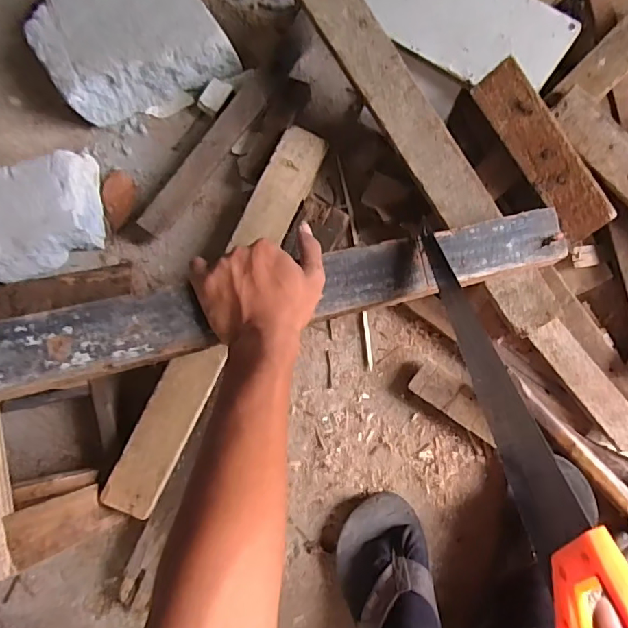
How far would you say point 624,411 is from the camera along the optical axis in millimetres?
544

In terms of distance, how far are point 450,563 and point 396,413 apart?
0.649ft

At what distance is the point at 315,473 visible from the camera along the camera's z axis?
632 millimetres

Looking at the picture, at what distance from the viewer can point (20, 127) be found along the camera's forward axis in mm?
749

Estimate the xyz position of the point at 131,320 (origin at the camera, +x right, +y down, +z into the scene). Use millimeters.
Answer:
(-152, 8, 461)

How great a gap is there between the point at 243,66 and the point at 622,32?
0.458 metres

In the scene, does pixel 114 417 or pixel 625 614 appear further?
pixel 114 417

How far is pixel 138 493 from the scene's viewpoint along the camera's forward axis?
0.597m

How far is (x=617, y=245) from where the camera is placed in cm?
57.0

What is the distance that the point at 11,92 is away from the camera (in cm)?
75.7

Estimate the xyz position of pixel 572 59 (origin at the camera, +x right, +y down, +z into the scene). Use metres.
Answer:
(0.303, -0.296, 0.584)

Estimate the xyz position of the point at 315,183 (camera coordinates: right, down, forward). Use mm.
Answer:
(6, -162, 663)

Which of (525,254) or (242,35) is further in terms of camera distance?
(242,35)

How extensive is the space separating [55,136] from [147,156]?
4.96 inches

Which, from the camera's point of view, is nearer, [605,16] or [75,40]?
[605,16]

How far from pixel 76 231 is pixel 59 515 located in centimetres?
32.6

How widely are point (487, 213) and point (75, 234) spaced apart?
19.23 inches

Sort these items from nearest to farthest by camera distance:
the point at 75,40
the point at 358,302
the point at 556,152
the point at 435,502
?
the point at 358,302 → the point at 556,152 → the point at 435,502 → the point at 75,40

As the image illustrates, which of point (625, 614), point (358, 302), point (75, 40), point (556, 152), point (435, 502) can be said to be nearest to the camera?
point (625, 614)

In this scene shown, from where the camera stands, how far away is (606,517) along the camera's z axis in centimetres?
53.2

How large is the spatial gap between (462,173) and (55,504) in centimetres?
55.2

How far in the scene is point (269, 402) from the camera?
36.7cm

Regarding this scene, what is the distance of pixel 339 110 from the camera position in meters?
0.683
